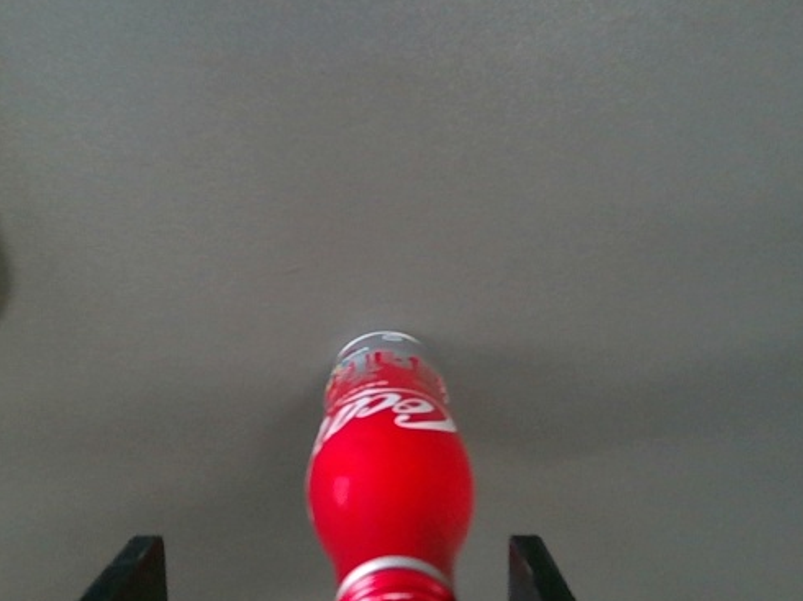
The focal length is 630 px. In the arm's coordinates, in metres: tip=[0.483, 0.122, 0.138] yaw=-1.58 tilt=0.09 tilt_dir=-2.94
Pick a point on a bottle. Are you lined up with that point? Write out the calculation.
Bottle: pixel (389, 474)
Where the gripper would land: (329, 551)
Error right in the picture ≈ 0.016 m
Error up in the picture ≈ 0.017 m
Picture right, in the arm's axes = (cos(yaw), sin(yaw)) = (cos(-1.58), sin(-1.58)) = (-0.009, -1.000)
Picture up, in the arm's axes = (-sin(yaw), cos(yaw)) = (1.000, -0.009)
Move = error right * picture right + error up * picture up = 0.016 * (-0.009, -1.000) + 0.017 * (1.000, -0.009) = (0.017, -0.016) m
Target = tip + move = (0.483, 0.122) + (0.017, -0.016) = (0.500, 0.106) m
Length of the move = sqrt(0.017^2 + (-0.016)^2) = 0.023 m
Lined up (within 0.02 m)? 0.023 >= 0.02, so no
